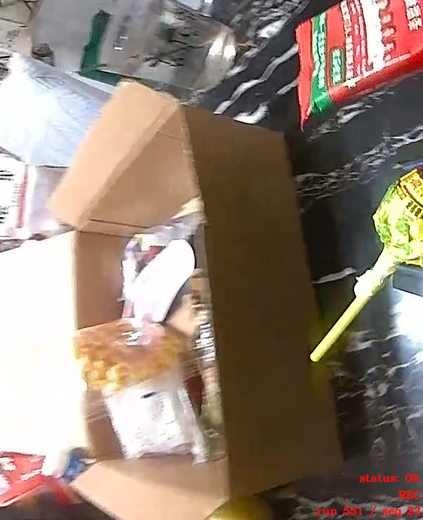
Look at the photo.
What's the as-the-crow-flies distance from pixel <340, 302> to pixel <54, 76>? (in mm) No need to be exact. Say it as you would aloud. Six hundred fifty-six millimetres.
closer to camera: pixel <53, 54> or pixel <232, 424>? Pixel <232, 424>.
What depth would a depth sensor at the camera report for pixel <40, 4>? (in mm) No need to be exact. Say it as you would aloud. One thousand nine hundred ninety-one millimetres.
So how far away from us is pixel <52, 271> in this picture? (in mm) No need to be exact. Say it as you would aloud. Four hundred forty millimetres.
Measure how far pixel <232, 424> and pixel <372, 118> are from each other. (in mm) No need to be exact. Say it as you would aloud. One hundred ninety-two millimetres.
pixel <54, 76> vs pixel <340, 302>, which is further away Pixel <54, 76>.
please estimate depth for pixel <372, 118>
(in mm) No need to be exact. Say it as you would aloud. Two hundred thirty-eight millimetres.
